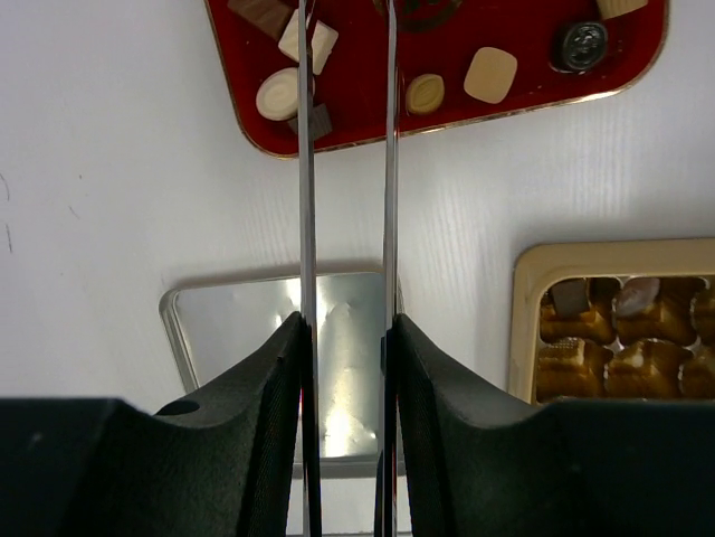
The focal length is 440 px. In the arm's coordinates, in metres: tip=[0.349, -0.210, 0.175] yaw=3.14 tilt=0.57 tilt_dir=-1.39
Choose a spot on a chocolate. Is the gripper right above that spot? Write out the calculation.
Chocolate: pixel (492, 74)
Where the gripper would land: (378, 224)
Offset right in the picture ≈ 0.064 m
Offset up in the picture ≈ 0.091 m
Picture right, in the arm's axes = (cos(yaw), sin(yaw)) = (cos(3.14), sin(3.14)) = (-1.000, 0.002)
Picture up, in the arm's axes = (-sin(yaw), cos(yaw)) = (-0.002, -1.000)
Move = offset right * picture right + offset up * picture up = 0.064 * (-1.000, 0.002) + 0.091 * (-0.002, -1.000) = (-0.064, -0.091) m
New position = tip + move = (0.349, -0.210) + (-0.064, -0.091) = (0.285, -0.301) m
Length of the move = sqrt((-0.064)^2 + (-0.091)^2) = 0.111 m
Lined up (within 0.02 m)? 0.111 >= 0.02, so no
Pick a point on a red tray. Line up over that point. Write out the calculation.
Red tray: pixel (536, 84)
Where the gripper would land: (378, 224)
Offset right in the picture ≈ 0.092 m
Offset up in the picture ≈ 0.087 m
Picture right, in the arm's axes = (cos(yaw), sin(yaw)) = (cos(3.14), sin(3.14)) = (-1.000, 0.002)
Picture up, in the arm's axes = (-sin(yaw), cos(yaw)) = (-0.002, -1.000)
Move = offset right * picture right + offset up * picture up = 0.092 * (-1.000, 0.002) + 0.087 * (-0.002, -1.000) = (-0.092, -0.087) m
New position = tip + move = (0.349, -0.210) + (-0.092, -0.087) = (0.257, -0.297) m
Length of the move = sqrt((-0.092)^2 + (-0.087)^2) = 0.127 m
Lined up already (within 0.02 m)? 0.127 >= 0.02, so no
